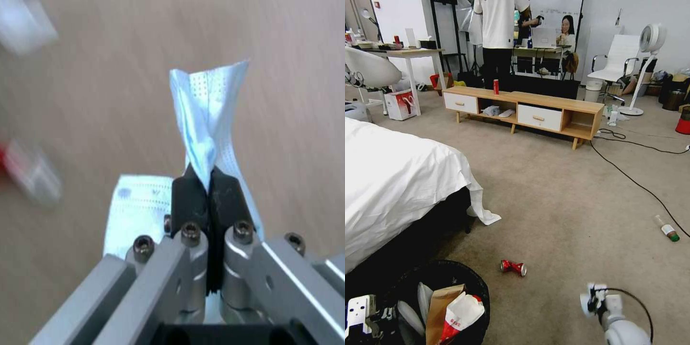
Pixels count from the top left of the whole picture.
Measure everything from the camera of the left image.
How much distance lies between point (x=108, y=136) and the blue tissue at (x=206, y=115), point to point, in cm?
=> As the crow flies, point (x=108, y=136) to the blue tissue at (x=206, y=115) is 17.0 cm.
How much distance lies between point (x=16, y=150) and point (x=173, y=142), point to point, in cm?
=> As the crow flies, point (x=16, y=150) to point (x=173, y=142) is 17.7 cm.
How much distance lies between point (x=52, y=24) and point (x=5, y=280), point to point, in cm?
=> As the crow flies, point (x=52, y=24) to point (x=5, y=280) is 26.8 cm.
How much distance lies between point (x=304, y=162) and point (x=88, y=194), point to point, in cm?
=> As the crow flies, point (x=304, y=162) to point (x=88, y=194) is 25.1 cm.
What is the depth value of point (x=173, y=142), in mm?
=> The camera is separated from point (x=173, y=142) by 277 mm.
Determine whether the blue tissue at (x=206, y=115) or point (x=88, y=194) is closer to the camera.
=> Between the blue tissue at (x=206, y=115) and point (x=88, y=194), the one more in the foreground is the blue tissue at (x=206, y=115).
